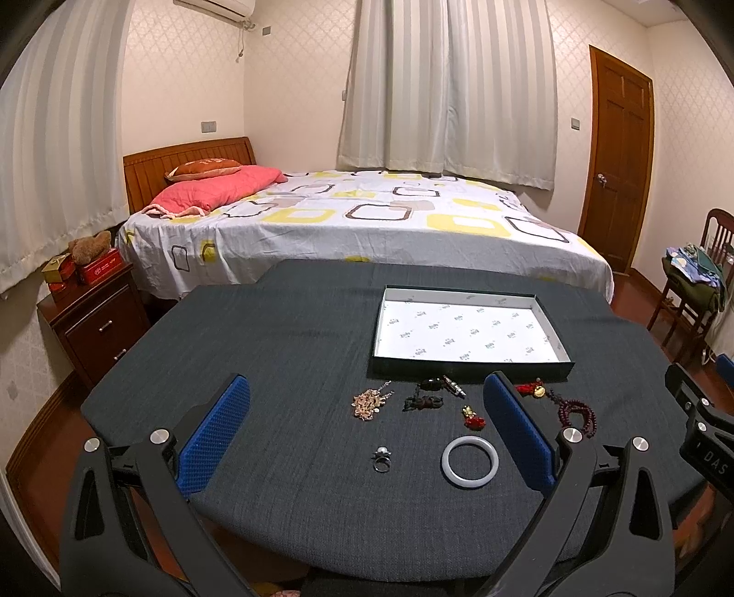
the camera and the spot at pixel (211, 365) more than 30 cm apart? yes
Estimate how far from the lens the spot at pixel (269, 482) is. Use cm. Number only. 25.2
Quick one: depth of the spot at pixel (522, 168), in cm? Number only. 171.8
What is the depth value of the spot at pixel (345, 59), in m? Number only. 1.613
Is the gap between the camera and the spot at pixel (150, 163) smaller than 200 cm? yes
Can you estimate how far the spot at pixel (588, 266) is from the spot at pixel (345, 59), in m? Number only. 2.152
